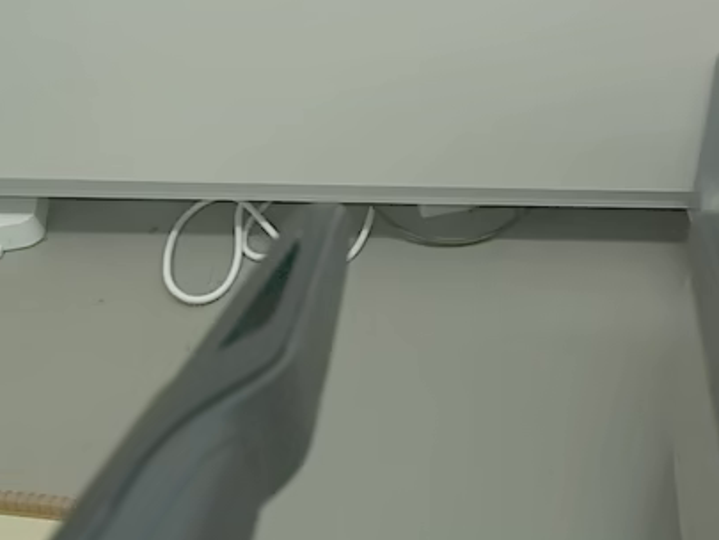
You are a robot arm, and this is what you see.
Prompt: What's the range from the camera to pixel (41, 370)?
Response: approx. 80.3 cm

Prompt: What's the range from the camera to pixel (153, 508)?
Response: approx. 7.3 cm

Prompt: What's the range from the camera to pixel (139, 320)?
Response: approx. 83.8 cm

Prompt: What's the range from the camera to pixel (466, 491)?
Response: approx. 66.7 cm

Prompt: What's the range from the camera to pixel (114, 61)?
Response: approx. 77.1 cm

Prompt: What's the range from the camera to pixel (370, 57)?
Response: approx. 73.0 cm

